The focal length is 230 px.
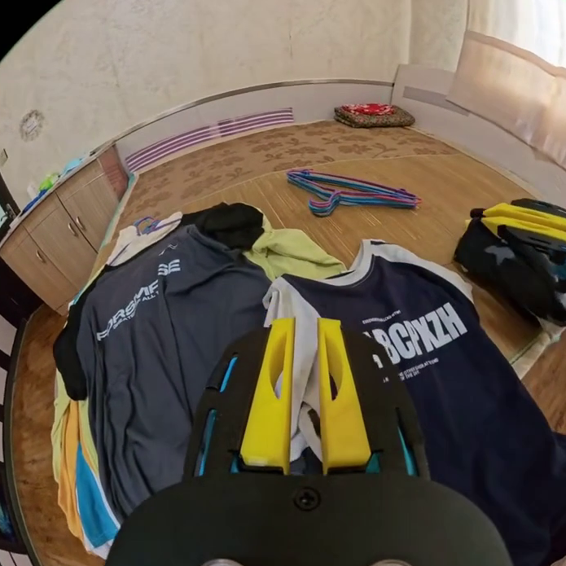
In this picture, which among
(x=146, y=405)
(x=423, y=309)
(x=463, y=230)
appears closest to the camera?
(x=146, y=405)

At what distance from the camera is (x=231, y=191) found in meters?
0.93

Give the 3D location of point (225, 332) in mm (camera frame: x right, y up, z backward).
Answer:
(-98, -81, -376)

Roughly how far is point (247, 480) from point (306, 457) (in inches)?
11.42

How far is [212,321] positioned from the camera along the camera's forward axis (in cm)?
39.1

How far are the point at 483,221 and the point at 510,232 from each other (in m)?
0.07

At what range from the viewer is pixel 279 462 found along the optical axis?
54mm

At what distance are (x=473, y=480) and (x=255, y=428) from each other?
397 mm

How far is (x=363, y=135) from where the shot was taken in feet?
4.51

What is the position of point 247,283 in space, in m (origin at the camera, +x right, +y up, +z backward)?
(-0.068, -0.001, -0.445)

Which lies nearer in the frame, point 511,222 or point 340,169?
point 511,222

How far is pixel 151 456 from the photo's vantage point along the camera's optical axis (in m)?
0.26

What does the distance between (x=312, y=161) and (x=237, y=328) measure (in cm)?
98.2

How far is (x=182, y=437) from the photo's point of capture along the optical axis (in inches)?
10.60

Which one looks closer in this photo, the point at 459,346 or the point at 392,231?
the point at 459,346

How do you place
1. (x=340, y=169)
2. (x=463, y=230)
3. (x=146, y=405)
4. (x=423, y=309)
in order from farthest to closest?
(x=340, y=169) > (x=463, y=230) > (x=423, y=309) > (x=146, y=405)

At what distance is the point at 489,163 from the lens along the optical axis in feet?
3.44

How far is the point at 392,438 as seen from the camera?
5.4cm

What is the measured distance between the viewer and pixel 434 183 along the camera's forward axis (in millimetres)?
825

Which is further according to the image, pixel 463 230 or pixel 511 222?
pixel 463 230

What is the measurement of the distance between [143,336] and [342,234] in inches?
21.38

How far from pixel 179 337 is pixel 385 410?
0.40 meters

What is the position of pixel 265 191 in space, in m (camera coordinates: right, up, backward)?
(-0.075, 0.355, -0.869)
